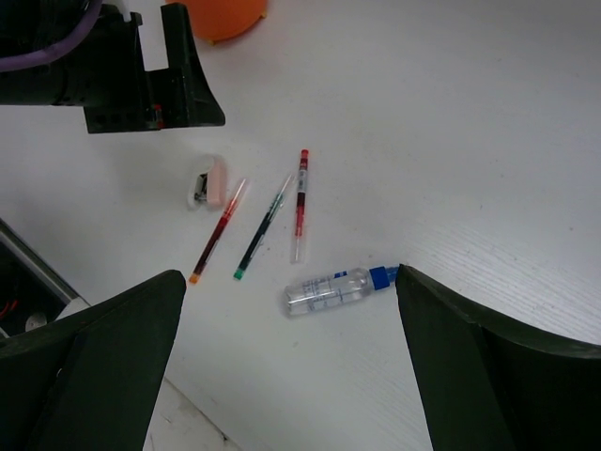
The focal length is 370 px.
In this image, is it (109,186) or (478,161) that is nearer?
(478,161)

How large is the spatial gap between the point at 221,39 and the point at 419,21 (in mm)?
286

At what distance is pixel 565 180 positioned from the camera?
389mm

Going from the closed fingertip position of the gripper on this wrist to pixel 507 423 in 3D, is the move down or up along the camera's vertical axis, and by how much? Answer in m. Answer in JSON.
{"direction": "down", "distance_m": 0.018}

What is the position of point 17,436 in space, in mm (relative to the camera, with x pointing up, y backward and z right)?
(-37, -66, -51)

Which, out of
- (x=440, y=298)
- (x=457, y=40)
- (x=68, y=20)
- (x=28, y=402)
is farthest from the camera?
(x=457, y=40)

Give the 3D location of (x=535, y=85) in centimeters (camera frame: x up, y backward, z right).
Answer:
(16.8, -43.1, 27.4)

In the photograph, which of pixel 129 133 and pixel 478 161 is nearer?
pixel 478 161

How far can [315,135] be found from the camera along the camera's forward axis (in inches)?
18.44

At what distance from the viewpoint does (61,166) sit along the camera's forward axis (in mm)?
540

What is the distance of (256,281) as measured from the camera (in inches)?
16.59

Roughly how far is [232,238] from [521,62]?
409 mm

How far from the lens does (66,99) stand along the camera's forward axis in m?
0.273

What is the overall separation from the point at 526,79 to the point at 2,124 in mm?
772

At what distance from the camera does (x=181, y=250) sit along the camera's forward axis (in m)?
0.454

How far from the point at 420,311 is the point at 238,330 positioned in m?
0.319

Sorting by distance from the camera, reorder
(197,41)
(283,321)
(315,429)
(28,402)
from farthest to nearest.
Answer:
(197,41), (283,321), (315,429), (28,402)

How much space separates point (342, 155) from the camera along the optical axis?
45.2cm

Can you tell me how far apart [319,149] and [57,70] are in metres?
0.282

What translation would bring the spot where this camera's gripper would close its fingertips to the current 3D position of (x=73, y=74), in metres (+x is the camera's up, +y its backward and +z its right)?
(0.129, -0.114, -0.159)

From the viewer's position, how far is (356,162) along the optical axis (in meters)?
0.445

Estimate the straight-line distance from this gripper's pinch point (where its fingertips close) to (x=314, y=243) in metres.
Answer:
0.274

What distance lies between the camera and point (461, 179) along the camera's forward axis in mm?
412

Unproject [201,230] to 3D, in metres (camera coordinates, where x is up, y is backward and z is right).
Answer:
(-0.003, -0.457, -0.124)

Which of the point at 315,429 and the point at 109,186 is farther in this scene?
the point at 109,186

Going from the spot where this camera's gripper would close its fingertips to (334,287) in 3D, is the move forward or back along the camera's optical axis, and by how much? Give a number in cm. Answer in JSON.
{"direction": "forward", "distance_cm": 22.6}

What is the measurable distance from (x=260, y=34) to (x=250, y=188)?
0.250 metres
